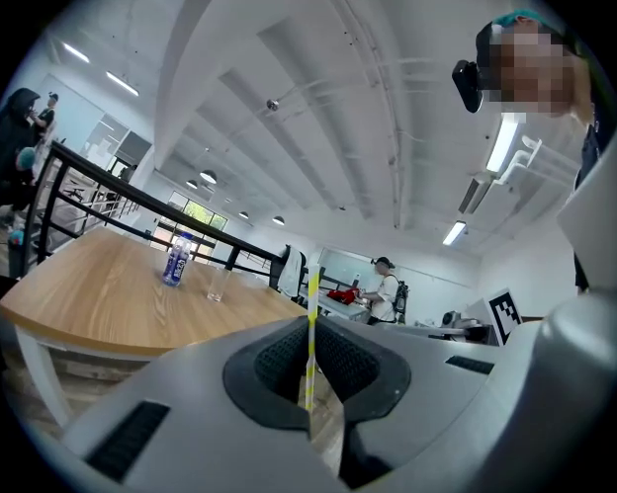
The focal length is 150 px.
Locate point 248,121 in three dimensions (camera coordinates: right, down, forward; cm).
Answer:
(-153.9, -322.8, 300.9)

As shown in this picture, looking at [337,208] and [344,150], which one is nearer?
[344,150]

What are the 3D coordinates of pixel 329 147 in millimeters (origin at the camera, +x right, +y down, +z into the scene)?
(508, -2384, 3188)

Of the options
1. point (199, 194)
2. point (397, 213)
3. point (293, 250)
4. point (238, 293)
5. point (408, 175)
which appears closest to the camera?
point (238, 293)

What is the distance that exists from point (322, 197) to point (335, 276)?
301.9cm

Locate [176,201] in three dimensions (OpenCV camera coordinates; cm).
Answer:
(-606.7, -209.1, 539.7)

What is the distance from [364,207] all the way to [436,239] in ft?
8.825

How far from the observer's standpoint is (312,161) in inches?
155.41

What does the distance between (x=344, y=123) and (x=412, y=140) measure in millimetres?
1311

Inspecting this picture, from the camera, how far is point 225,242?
1170 millimetres

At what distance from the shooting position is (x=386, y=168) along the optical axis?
2938mm

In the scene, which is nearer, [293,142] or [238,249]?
[238,249]

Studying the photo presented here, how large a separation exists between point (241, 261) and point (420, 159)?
23.695 ft

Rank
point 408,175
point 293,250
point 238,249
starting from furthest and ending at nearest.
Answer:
point 408,175
point 293,250
point 238,249

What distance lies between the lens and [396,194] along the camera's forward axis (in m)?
3.229

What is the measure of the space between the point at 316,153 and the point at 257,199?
441.0cm

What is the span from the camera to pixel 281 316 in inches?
27.70

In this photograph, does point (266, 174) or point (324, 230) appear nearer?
point (266, 174)

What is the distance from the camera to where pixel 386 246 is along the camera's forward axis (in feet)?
15.609

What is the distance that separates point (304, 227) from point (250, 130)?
407.5 centimetres

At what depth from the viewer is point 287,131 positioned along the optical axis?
3193 millimetres

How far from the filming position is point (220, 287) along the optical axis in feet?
1.784

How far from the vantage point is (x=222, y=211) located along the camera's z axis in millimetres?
6795
